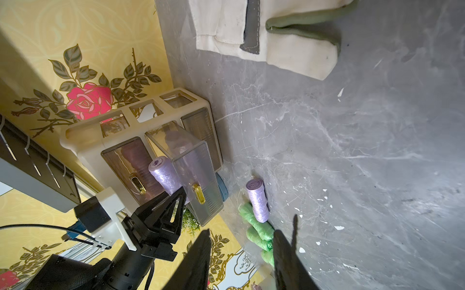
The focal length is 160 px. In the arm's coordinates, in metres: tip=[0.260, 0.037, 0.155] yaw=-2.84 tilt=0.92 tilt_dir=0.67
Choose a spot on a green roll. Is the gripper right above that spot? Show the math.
Green roll: pixel (265, 231)
Going straight down, the gripper lands at: (356, 130)
Gap right in the image ≈ -0.056 m
Gap up in the image ≈ -0.329 m
Image right, in the arm's axes = (cos(yaw), sin(yaw)) = (cos(-2.84), sin(-2.84)) = (-0.955, -0.297)
Image up, in the arm's axes = (-sin(yaw), cos(yaw)) = (0.297, -0.955)
Move = gap right × image right + gap up × image up = -0.056 × (-0.955, -0.297) + (-0.329) × (0.297, -0.955) = (-0.044, 0.331) m
Goal = tip + move = (0.260, 0.037) + (-0.044, 0.331) = (0.216, 0.368) m
Distance to move = √((-0.044)² + 0.331²) = 0.334 m
Lined up (within 0.02 m)? 0.334 ≥ 0.02, so no
